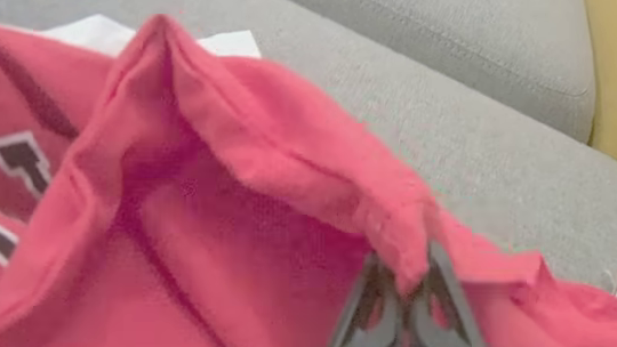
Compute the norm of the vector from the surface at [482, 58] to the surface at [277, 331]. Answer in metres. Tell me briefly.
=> 0.455 m or so.
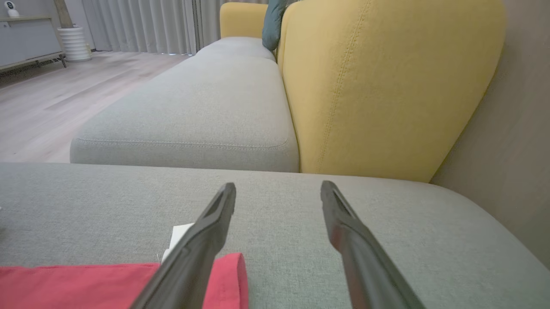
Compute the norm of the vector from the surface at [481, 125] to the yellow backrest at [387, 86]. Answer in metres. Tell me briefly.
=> 0.223 m or so.
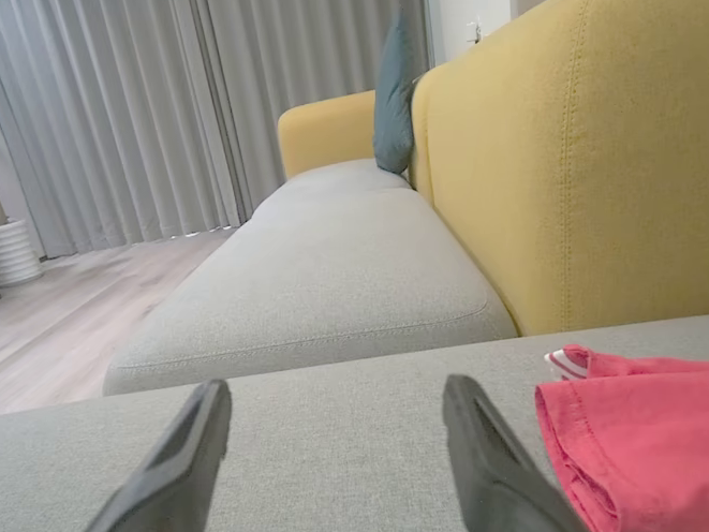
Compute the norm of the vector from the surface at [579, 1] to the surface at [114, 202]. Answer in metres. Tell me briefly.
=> 3.864 m or so.
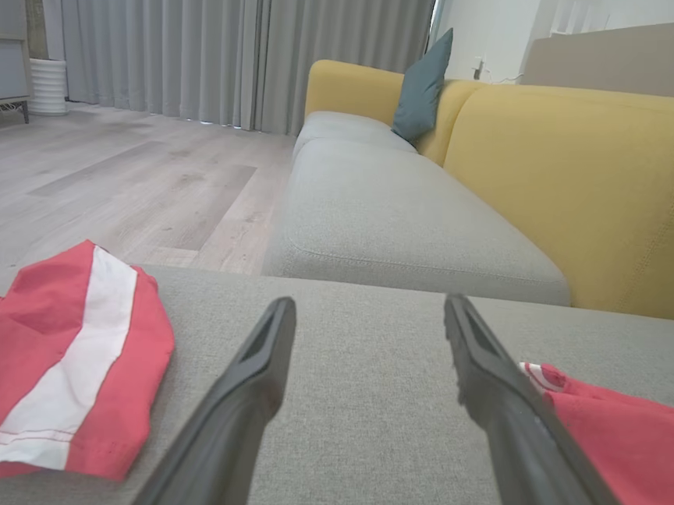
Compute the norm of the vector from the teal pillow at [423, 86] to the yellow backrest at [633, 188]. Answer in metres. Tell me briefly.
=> 1.355 m or so.
